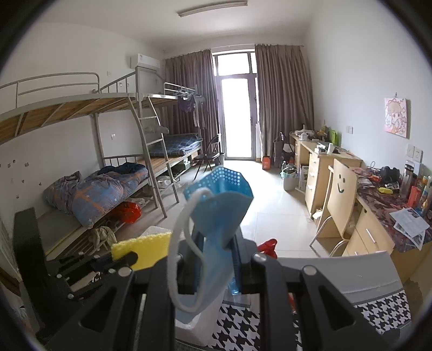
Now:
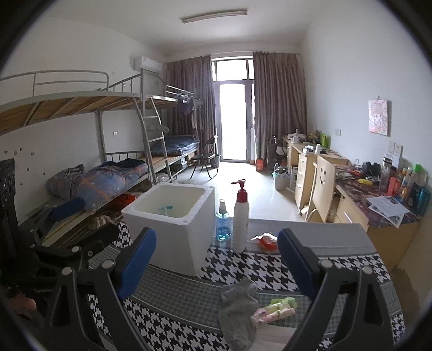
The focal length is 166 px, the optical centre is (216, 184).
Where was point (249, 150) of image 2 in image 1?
[254, 147]
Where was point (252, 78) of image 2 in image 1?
[255, 72]
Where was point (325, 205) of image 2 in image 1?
[343, 216]
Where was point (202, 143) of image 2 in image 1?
[205, 142]
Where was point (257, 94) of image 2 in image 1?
[261, 89]
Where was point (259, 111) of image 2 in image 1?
[264, 106]
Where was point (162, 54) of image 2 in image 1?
[160, 50]
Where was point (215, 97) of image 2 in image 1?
[217, 92]
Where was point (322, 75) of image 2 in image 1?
[330, 68]
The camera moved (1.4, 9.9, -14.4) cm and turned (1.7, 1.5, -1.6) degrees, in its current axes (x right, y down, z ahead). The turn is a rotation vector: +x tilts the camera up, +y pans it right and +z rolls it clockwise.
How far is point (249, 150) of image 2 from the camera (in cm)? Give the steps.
In image 1: (254, 147)
Lens distortion: small
Without the rotation = (254, 147) rotated by (-1.7, -1.5, 1.6) degrees = (250, 153)
Shift in y = 153 - 150 = 3 px, too small to triangulate
Depth by eye ~ 368.8 cm
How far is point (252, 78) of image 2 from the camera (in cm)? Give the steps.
In image 1: (255, 72)
Lens distortion: too large to triangulate
Depth by eye ~ 307.2 cm
